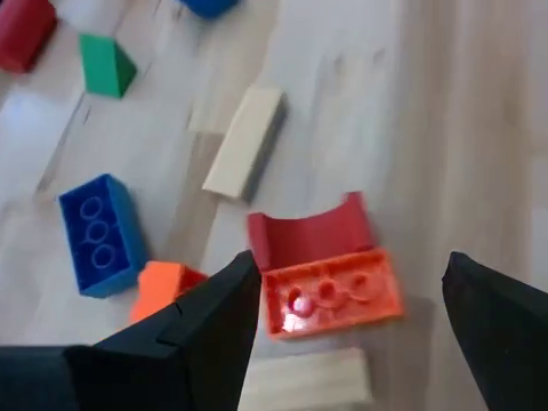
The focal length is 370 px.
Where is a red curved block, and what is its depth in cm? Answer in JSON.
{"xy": [309, 233], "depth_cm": 20.0}
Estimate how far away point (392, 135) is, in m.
0.23
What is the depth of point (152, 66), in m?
0.27
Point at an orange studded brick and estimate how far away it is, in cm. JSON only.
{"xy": [330, 292], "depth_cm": 17.8}
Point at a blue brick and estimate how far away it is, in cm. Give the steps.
Pixel: (97, 232)
Opposite edges: (90, 180), (118, 292)
Apparent size = √((118 − 90)² + (292 − 180)²) = 115 px
Physical size ≈ 6.7 cm
Distance = focal length × physical size ÷ apparent size = 370 × 6.7 ÷ 115 = 21.6 cm
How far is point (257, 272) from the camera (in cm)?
9.7
